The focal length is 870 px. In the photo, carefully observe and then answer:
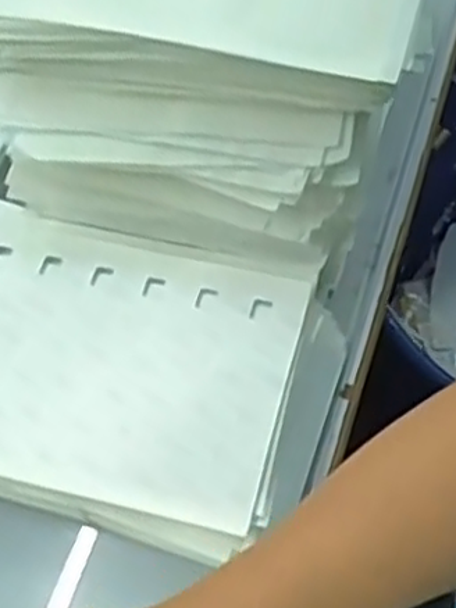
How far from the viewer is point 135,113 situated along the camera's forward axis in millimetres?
559

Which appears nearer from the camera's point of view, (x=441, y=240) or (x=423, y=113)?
(x=423, y=113)

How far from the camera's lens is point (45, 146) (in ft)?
1.847

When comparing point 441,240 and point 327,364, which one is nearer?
point 327,364

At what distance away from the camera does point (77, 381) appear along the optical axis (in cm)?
56.1

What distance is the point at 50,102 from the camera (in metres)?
0.568

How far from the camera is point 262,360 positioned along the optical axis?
54.8 cm

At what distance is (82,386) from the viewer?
55.8 centimetres

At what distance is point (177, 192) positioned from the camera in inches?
22.95

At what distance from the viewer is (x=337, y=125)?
531 millimetres

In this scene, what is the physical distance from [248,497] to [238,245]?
6.76 inches

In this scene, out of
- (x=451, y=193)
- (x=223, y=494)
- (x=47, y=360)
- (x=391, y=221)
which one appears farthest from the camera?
(x=451, y=193)

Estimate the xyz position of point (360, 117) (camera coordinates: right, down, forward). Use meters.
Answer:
(0.083, -0.117, 0.536)

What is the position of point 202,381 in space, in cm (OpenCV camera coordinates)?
(-1.6, 4.9, 55.1)

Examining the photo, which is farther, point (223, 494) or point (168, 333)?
point (168, 333)

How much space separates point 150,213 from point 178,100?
0.270 feet

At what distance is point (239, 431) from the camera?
530 millimetres

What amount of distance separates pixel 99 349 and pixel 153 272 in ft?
0.209

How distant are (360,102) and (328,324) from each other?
0.154 m

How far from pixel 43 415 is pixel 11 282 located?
0.327 feet

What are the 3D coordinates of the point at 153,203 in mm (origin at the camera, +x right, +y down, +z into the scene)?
(-50, -69, 592)

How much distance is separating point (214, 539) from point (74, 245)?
226 millimetres

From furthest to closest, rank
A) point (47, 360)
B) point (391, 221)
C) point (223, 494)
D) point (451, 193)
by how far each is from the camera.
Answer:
point (451, 193) > point (391, 221) > point (47, 360) > point (223, 494)
